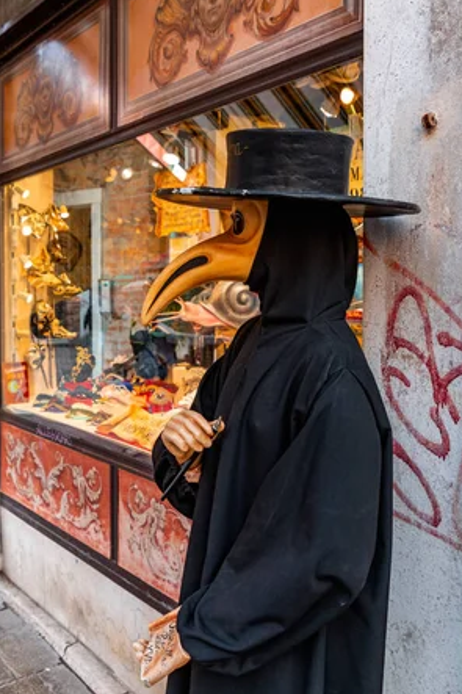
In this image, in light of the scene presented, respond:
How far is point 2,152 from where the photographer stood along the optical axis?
4.55 metres

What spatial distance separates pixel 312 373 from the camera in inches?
58.4

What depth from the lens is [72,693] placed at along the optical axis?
133 inches

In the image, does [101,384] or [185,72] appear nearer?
[185,72]

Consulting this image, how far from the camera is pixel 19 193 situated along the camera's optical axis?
14.9 feet

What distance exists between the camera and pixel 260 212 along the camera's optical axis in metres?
1.58

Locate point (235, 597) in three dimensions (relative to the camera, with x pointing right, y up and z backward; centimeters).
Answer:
(1, -50, -139)

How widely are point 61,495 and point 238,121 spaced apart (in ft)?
7.71

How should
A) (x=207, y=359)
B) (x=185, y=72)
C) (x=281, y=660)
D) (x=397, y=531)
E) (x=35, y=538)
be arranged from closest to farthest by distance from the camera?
(x=281, y=660)
(x=397, y=531)
(x=185, y=72)
(x=207, y=359)
(x=35, y=538)

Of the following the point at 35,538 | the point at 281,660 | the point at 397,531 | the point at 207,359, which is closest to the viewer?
the point at 281,660

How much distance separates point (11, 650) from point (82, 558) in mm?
648

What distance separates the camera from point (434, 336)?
1700mm

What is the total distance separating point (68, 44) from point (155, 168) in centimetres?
91

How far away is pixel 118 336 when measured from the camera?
4.24 meters

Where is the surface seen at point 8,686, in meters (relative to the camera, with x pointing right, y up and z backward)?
(-1.10, -1.68, -3.41)

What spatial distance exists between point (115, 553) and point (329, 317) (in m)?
2.33

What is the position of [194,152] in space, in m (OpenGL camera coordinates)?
(-0.18, 0.96, -3.32)

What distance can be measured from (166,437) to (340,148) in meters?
0.79

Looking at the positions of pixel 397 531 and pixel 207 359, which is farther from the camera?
pixel 207 359

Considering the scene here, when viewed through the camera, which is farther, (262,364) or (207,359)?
(207,359)

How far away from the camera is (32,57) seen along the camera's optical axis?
13.6 ft

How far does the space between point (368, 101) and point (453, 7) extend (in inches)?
12.3

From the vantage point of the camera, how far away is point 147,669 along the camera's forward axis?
157cm
